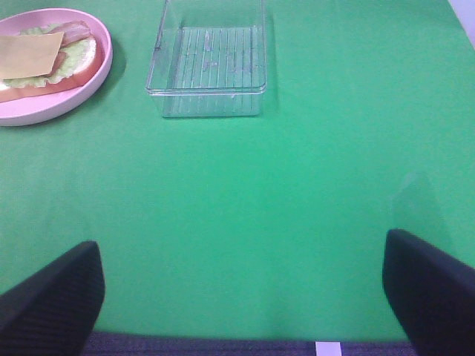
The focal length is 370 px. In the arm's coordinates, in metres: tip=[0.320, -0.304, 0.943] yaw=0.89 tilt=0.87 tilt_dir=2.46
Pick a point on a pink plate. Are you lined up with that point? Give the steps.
Pink plate: at (37, 109)
Going straight down, the gripper lands at: (230, 327)
Offset right in the image ≈ -0.234 m
Offset up in the image ≈ 0.247 m
Image right, in the arm's axes = (cos(yaw), sin(yaw)) = (cos(0.89), sin(0.89)) = (0.629, 0.777)
Image up, in the arm's axes = (-sin(yaw), cos(yaw)) = (-0.777, 0.629)
Move = offset right × image right + offset up × image up = -0.234 × (0.629, 0.777) + 0.247 × (-0.777, 0.629) = (-0.339, -0.026) m
Goal = tip + move = (0.320, -0.304) + (-0.339, -0.026) = (-0.019, -0.330) m
Length of the move = √((-0.339)² + (-0.026)²) = 0.340 m
Lined up (within 0.02 m)? 0.340 ≥ 0.02, so no
